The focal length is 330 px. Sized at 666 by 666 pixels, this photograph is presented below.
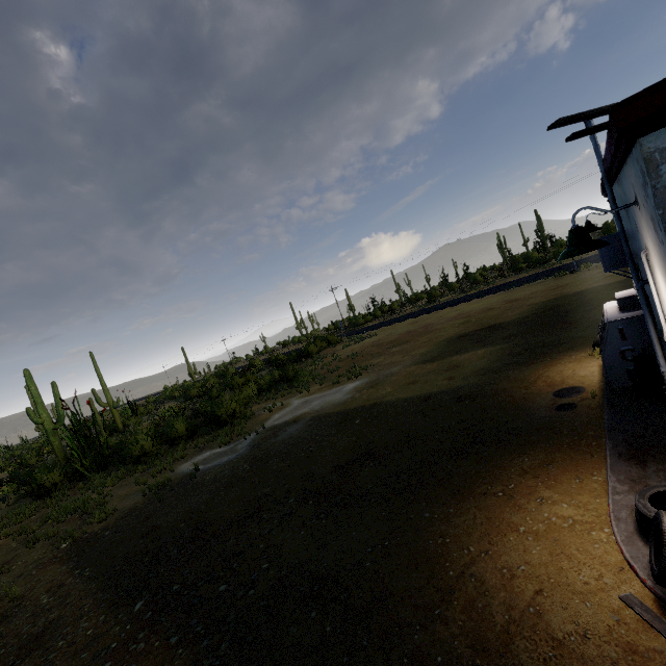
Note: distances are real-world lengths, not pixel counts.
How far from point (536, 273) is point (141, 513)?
1593 inches

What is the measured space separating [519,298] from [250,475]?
23.2 metres

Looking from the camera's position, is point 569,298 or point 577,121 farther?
point 569,298

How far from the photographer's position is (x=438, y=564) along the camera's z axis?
459 centimetres

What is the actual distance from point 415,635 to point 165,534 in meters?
7.91

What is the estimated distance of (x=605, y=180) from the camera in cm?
455

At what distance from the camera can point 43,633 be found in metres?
6.88

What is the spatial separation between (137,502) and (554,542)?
14.1 metres

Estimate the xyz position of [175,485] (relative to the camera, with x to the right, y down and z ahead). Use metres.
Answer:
(-6.20, 5.99, 13.09)

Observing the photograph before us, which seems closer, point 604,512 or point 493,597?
point 493,597

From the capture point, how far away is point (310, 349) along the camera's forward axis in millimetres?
37375

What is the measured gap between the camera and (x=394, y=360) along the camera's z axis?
20.6m

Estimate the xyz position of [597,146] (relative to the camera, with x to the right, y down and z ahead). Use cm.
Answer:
(358, -252, 450)

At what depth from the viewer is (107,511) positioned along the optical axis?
41.1 feet

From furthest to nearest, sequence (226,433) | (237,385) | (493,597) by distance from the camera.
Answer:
(237,385), (226,433), (493,597)

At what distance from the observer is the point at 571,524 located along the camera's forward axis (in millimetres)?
4363

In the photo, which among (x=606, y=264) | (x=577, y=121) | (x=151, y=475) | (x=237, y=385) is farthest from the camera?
(x=237, y=385)

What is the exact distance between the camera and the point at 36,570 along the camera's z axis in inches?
397

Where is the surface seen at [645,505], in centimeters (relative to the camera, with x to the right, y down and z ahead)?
(348, 192, 371)

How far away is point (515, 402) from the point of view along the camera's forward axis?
28.5 feet

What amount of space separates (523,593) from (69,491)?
23868mm

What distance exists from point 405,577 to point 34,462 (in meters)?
48.3

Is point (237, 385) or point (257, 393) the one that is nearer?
point (257, 393)
